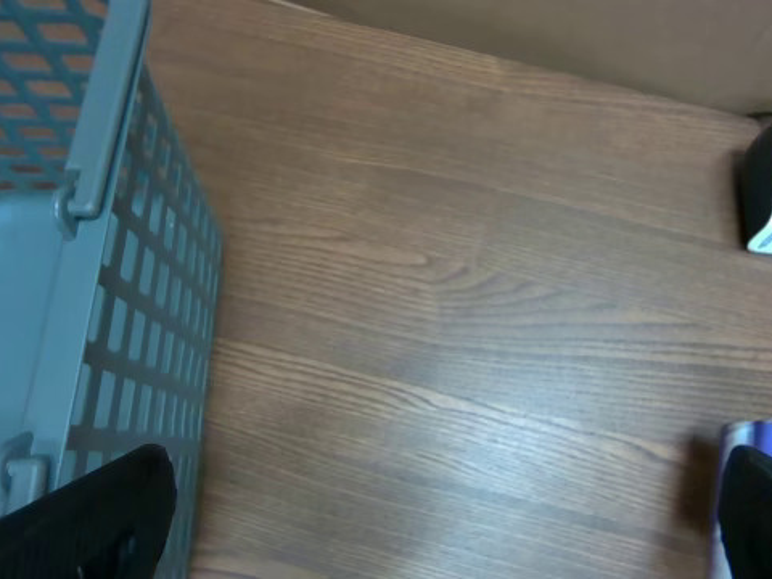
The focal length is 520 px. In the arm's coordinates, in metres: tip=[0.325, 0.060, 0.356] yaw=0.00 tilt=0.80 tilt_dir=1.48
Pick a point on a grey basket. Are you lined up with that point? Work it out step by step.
Grey basket: at (73, 238)
Spot straight below the gripper: (398, 473)
Offset right in the picture: about -0.138 m
Offset up in the picture: about 0.088 m
Picture right, in the arm's axes = (cos(yaw), sin(yaw)) = (cos(0.00), sin(0.00)) = (1.000, 0.000)
Picture up, in the arm's axes = (-sin(yaw), cos(yaw)) = (0.000, 1.000)
Move = offset right * picture right + offset up * picture up = -0.138 * (1.000, 0.000) + 0.088 * (0.000, 1.000) = (-0.138, 0.088) m
Goal = tip + move = (0.325, 0.060) + (-0.138, 0.088) = (0.187, 0.148) m
Length of the move = sqrt((-0.138)^2 + 0.088^2) = 0.164 m
Lined up (within 0.02 m)? 0.164 >= 0.02, so no
